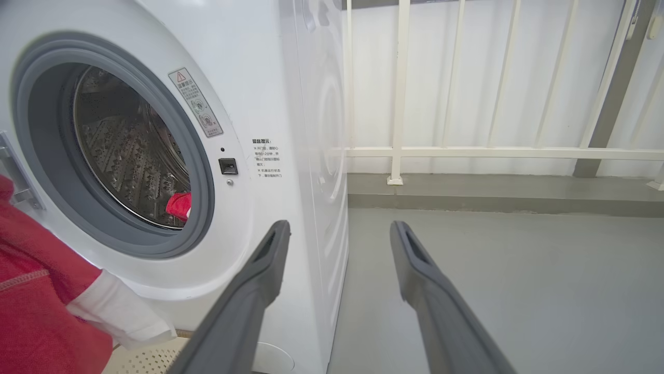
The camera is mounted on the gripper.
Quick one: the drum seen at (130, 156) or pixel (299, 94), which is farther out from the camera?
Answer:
drum seen at (130, 156)
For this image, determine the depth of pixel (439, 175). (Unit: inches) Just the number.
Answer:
52
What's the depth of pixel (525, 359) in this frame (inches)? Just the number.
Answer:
21
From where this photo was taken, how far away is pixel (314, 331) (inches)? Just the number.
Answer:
17
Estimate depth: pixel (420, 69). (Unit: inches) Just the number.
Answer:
44
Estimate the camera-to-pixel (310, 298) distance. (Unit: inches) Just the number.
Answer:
15
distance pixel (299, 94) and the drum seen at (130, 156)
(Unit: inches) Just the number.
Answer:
23
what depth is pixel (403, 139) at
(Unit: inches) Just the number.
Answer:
50
